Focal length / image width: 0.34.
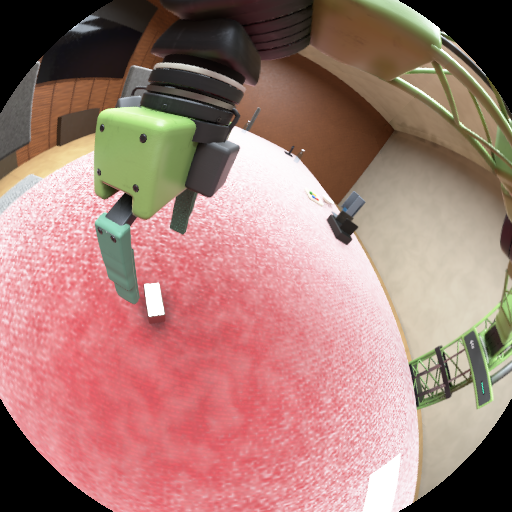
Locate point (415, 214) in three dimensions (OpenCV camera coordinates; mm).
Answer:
(3338, -868, 2552)

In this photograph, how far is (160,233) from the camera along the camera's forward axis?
1.219 feet

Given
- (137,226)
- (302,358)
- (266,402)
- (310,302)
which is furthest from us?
(310,302)

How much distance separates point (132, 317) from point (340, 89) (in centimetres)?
575.4

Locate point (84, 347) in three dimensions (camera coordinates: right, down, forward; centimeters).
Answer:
(-26.2, 14.0, 15.1)

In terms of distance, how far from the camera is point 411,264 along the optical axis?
8.043 feet

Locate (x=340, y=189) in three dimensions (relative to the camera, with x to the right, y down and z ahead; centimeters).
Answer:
(272.0, -214.1, 496.1)

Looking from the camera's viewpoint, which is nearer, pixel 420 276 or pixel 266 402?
pixel 266 402

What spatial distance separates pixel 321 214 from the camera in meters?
1.02

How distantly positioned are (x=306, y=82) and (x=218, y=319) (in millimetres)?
5388

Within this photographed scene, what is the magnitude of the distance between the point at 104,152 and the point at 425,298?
3633 millimetres

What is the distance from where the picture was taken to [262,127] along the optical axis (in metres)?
3.85

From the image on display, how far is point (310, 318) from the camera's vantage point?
16.29 inches

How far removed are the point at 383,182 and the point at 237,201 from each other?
4.91 m

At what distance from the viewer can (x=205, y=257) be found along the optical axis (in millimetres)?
392

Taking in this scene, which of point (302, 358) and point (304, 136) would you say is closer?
point (302, 358)

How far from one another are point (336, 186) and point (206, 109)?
5.88 meters

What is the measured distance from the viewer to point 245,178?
0.84 m

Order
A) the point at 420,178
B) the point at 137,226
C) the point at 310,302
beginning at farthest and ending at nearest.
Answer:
the point at 420,178 → the point at 310,302 → the point at 137,226

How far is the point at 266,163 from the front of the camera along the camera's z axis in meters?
1.29

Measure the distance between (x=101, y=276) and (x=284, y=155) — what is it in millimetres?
2544

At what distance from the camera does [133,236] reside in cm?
32.7

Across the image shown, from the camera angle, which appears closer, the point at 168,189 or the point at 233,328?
the point at 168,189
